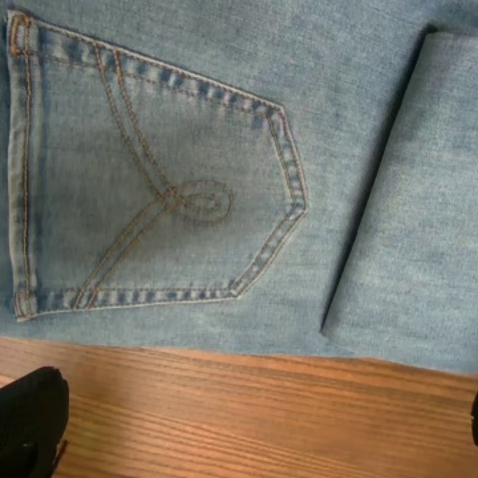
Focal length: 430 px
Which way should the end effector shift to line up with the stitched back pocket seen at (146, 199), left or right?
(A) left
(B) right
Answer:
(A)
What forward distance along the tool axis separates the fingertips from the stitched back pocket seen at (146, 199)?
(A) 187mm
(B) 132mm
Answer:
(B)
